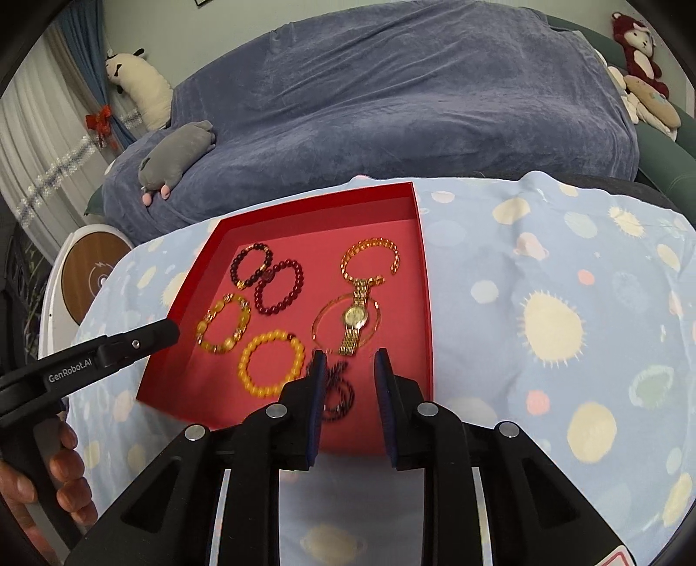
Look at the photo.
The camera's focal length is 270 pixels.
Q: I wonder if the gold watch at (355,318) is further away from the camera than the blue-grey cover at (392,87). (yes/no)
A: no
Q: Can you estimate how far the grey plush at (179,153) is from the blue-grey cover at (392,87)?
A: 90.9 centimeters
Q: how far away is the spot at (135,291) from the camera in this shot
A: 37.9 centimeters
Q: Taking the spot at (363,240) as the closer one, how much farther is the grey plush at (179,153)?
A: 58.4 centimeters
